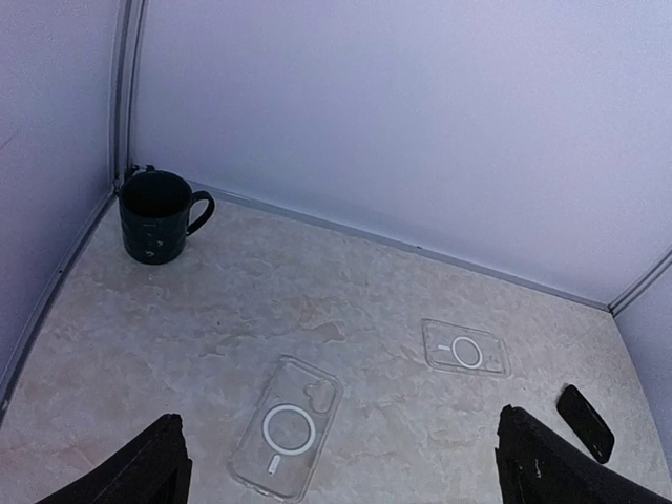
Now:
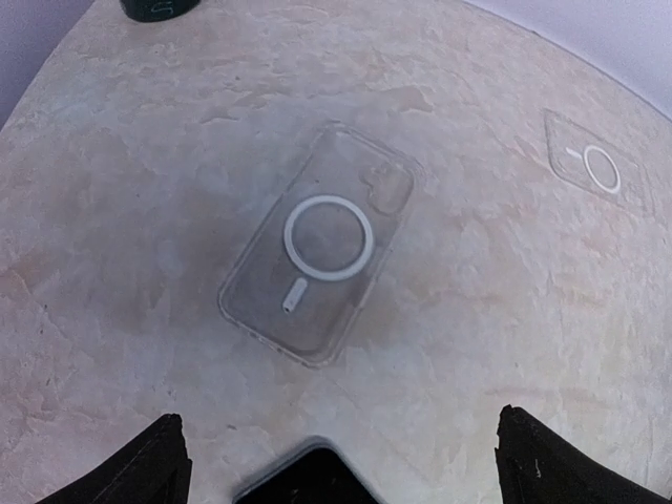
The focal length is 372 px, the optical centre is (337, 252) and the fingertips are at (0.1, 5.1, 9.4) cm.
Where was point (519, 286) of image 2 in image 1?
[408, 444]
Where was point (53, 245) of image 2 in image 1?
[107, 433]
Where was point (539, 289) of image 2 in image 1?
[422, 443]
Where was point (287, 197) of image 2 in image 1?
[262, 407]
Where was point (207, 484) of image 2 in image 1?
out of view
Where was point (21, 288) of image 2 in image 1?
[84, 461]
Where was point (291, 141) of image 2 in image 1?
[259, 370]
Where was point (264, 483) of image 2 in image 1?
out of view
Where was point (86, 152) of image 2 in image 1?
[121, 369]
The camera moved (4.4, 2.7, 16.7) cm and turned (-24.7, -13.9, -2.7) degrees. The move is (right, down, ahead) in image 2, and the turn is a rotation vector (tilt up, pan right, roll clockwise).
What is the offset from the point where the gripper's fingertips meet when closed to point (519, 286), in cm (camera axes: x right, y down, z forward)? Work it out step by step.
Match in image 1: (408, 444)
Lens distortion: too large to triangulate
Depth ≈ 24.3 cm
Right of the camera ≈ 13.0 cm
Down from the camera ≈ 2.4 cm
From the fingertips = (right, down, depth) - fingertips = (13.0, 2.4, 24.3) - (0.1, 5.1, 9.4) = (12.9, -2.7, 14.9) cm
Between the fingers? no
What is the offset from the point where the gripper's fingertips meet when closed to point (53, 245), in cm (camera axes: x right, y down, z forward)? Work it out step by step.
Match in image 1: (107, 433)
Lens distortion: noticeable, but triangulation still works here
Corrected for the turn = (107, 433) rotated by (24.7, 13.9, 2.7) degrees = (229, 244)
Disparity in x = 229 - 53 = 176 px
Pixels from centre = 229 - 337 = -108 px
Depth = (focal length · move right - pixels from centre · move ahead) / disparity = (372 · 4.4 - (-108) · 16.7) / 176 = (1636.8 - (-1803.6)) / 176 = 3440.4 / 176 = 19.5 cm
Right of the camera ≈ -18.7 cm
Down from the camera ≈ -0.5 cm
From the fingertips = (right, down, depth) - fingertips = (-18.7, -0.5, 19.5) - (0.1, 5.1, 9.4) = (-18.8, -5.6, 10.1) cm
Between the fingers? no
